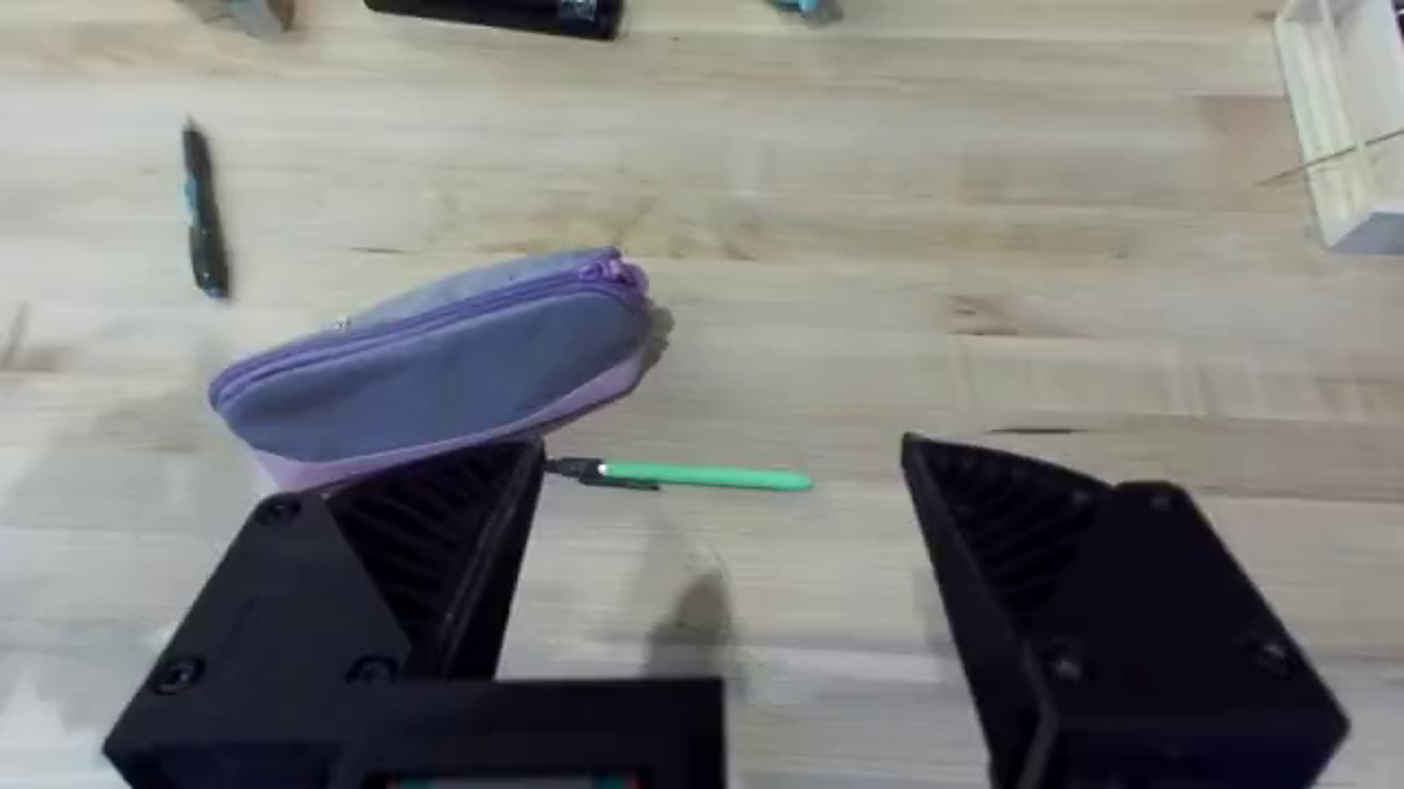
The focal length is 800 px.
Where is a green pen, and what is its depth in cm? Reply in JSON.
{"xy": [597, 472], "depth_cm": 43.7}
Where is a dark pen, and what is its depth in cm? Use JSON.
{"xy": [207, 237], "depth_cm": 50.3}
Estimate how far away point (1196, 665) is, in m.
0.106
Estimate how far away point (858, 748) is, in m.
0.391
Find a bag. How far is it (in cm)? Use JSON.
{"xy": [485, 358], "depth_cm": 39.1}
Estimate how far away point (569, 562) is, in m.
0.428
